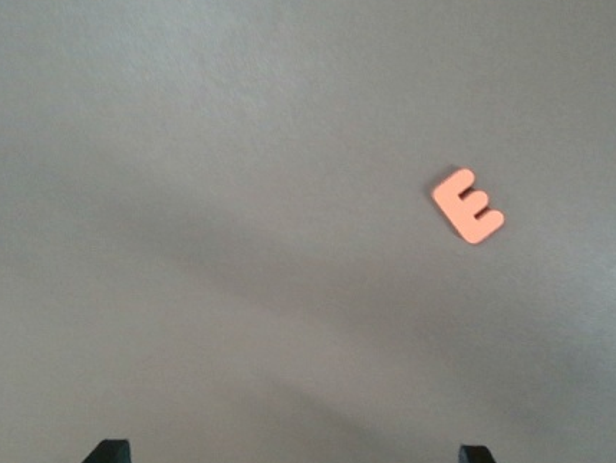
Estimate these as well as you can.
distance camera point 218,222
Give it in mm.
About 268mm

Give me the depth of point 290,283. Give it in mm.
About 269mm

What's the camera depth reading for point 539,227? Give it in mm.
About 258mm

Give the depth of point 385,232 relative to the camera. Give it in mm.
About 263mm

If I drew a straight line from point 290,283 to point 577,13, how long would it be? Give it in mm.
About 179mm

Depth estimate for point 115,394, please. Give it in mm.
About 281mm

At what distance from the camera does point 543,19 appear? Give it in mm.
About 248mm

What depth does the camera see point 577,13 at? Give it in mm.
About 247mm

